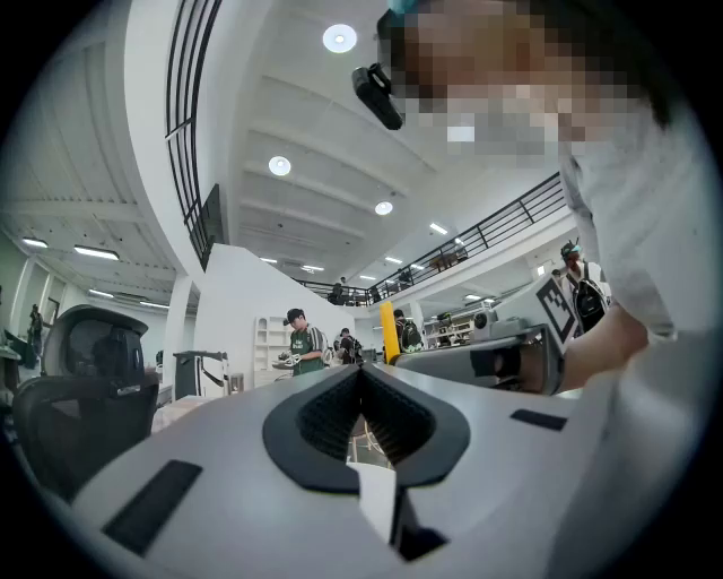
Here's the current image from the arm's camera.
What's the range from the camera to point (357, 143)?
Options: 5.8 m | 10.9 m | 1.6 m | 3.1 m
3.1 m
Say the depth of point (408, 131).
Options: 12.7 m | 6.0 m | 2.8 m | 1.3 m
2.8 m
how far is it point (400, 167) to point (293, 181)
Options: 1.2 m | 2.7 m
2.7 m
What's the depth of point (400, 167) in this frame?
Options: 2.2 m | 3.6 m
3.6 m
What's the camera's distance to point (293, 181)?
Options: 8.4 m | 2.5 m | 3.7 m | 5.6 m
3.7 m
Figure out whether point (290, 200) or point (351, 139) is nearer the camera.
Options: point (351, 139) | point (290, 200)
point (351, 139)
Estimate the distance that separates point (290, 200) and point (351, 139).
Options: 2.2 m | 3.5 m | 1.4 m | 0.9 m
2.2 m
